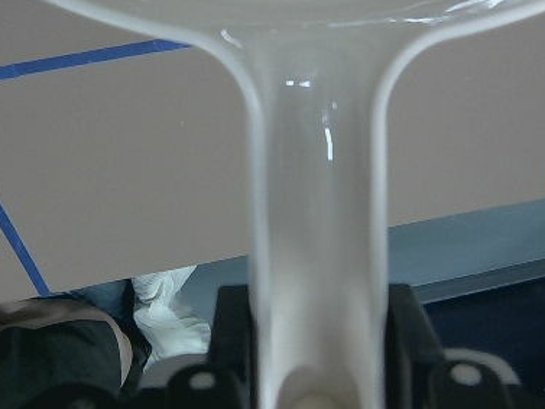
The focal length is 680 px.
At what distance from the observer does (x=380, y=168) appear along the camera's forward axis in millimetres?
145

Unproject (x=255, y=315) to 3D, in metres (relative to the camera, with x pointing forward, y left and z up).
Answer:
(0.144, 0.004, -0.023)

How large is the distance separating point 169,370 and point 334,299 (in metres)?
0.038

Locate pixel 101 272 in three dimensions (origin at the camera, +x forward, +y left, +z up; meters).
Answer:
(0.590, 0.148, -0.058)

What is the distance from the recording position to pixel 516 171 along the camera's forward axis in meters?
0.592

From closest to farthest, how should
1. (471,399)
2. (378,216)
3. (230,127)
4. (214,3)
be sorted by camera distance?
(471,399), (378,216), (214,3), (230,127)

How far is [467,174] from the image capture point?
582 mm

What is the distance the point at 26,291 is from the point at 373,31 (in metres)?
0.512

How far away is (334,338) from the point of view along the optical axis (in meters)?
0.145

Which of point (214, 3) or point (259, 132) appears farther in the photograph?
point (214, 3)

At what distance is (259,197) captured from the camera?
0.147 m

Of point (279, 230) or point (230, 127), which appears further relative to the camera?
point (230, 127)

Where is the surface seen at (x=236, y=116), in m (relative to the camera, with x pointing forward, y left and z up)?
(0.488, 0.026, 0.064)

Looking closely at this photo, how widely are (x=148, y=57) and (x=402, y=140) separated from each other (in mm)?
216

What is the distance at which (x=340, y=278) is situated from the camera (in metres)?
0.144

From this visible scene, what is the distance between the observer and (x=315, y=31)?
0.151m

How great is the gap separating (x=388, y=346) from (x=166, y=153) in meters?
0.377

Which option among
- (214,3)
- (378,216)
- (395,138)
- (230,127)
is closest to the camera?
(378,216)

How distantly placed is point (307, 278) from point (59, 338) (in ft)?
2.238

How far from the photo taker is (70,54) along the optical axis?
42.6 cm

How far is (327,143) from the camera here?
5.75 inches

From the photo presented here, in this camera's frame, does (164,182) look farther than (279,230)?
Yes
